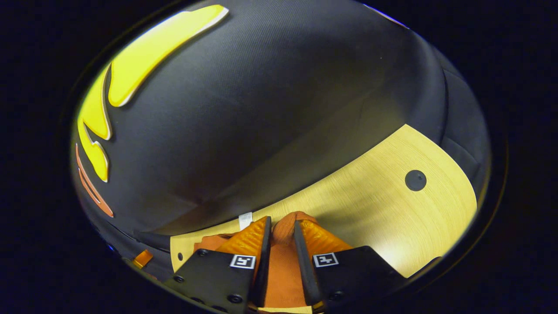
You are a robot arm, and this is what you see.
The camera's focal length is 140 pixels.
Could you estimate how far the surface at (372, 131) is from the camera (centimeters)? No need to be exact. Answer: 25 cm from the camera.
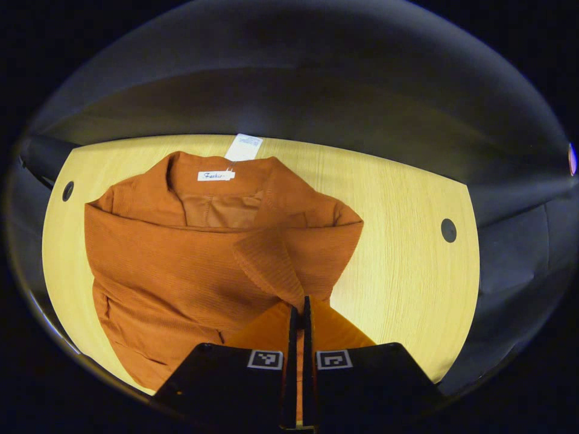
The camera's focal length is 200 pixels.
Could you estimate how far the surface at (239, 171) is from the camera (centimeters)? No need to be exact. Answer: 25 cm from the camera.
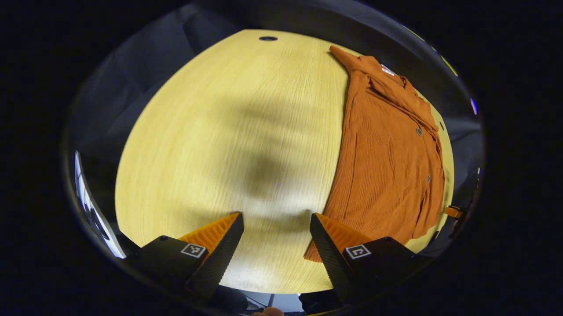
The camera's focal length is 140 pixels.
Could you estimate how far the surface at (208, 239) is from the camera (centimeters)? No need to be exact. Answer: 8 cm from the camera.
